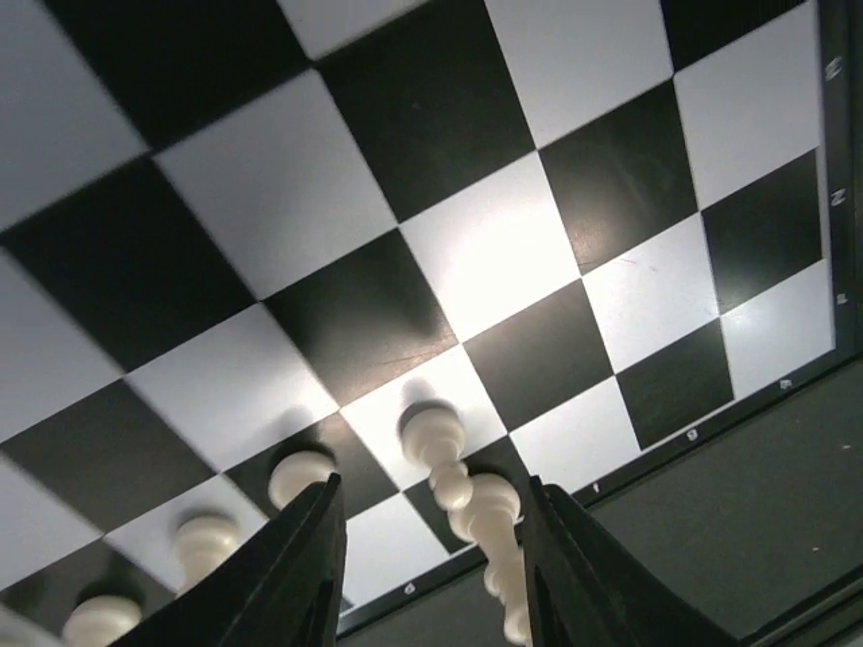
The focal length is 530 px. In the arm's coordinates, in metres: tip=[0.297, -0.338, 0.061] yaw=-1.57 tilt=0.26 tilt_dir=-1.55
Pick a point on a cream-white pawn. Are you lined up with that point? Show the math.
Cream-white pawn: at (100, 619)
Going straight down, the gripper lands at: (402, 408)
Gap right in the image ≈ -0.076 m
Gap up in the image ≈ -0.046 m
Image right, in the arm's axes = (cos(yaw), sin(yaw)) = (cos(-1.57), sin(-1.57)) = (0.001, -1.000)
Image up, in the arm's axes = (-sin(yaw), cos(yaw)) = (1.000, 0.001)
Move = gap right · image right + gap up · image up = -0.076 · (0.001, -1.000) + (-0.046) · (1.000, 0.001) = (-0.046, 0.076) m
Goal = tip + move = (0.297, -0.338) + (-0.046, 0.076) = (0.251, -0.262) m
Length of the move = √((-0.046)² + 0.076²) = 0.089 m
Lined up (within 0.02 m)? 0.089 ≥ 0.02, so no
